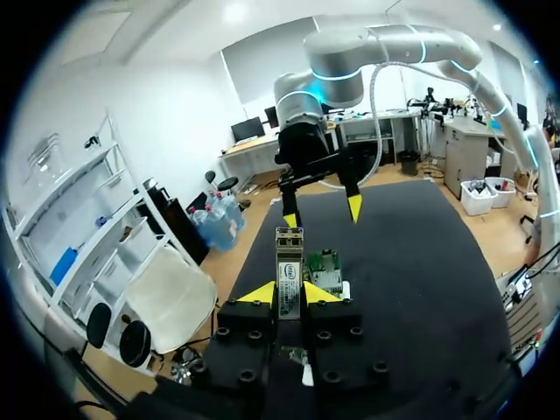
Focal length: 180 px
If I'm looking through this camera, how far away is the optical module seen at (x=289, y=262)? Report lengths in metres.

0.11 metres

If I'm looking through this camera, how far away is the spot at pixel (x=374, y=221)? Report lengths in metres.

0.51 metres

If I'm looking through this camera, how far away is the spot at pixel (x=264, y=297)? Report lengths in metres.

0.09 metres

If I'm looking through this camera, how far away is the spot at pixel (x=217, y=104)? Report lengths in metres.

2.58 metres

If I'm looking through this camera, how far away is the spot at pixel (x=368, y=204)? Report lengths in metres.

0.58 metres

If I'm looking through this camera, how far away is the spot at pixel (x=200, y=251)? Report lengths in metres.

1.85 metres

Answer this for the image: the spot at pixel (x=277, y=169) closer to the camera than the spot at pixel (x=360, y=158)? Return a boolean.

false

